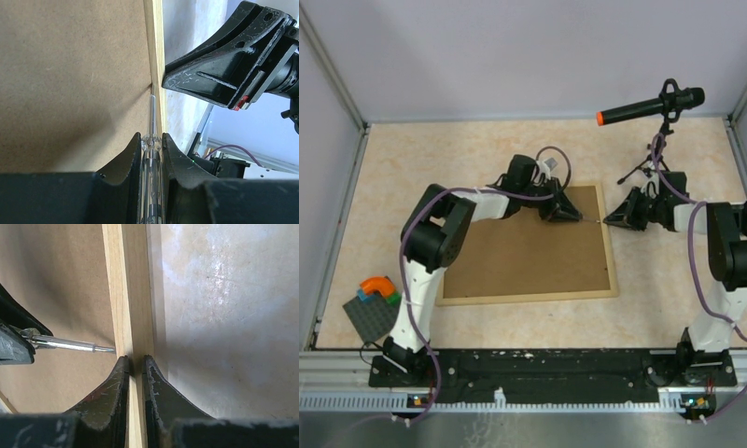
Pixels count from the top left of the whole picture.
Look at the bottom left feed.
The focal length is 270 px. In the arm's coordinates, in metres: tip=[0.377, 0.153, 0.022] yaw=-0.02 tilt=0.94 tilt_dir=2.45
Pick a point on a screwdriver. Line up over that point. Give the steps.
Screwdriver: at (73, 346)
Going straight down, the gripper lands at: (150, 356)
Gap right in the picture ≈ -0.058 m
Gap up in the picture ≈ -0.009 m (measured parallel to the ground, though from here the point appears above the landing spot)
Picture right, in the arm's axes = (cos(yaw), sin(yaw)) = (cos(-0.02), sin(-0.02)) = (1.000, -0.020)
Picture up, in the arm's axes = (-sin(yaw), cos(yaw)) = (0.020, 1.000)
Move = gap right * picture right + gap up * picture up = -0.058 * (1.000, -0.020) + (-0.009) * (0.020, 1.000) = (-0.058, -0.008) m
Goal = tip + move = (0.377, 0.153) + (-0.058, -0.008) = (0.319, 0.145) m
Distance to move = sqrt((-0.058)^2 + (-0.008)^2) = 0.059 m
Lined up already (within 0.02 m)? 0.059 >= 0.02, so no
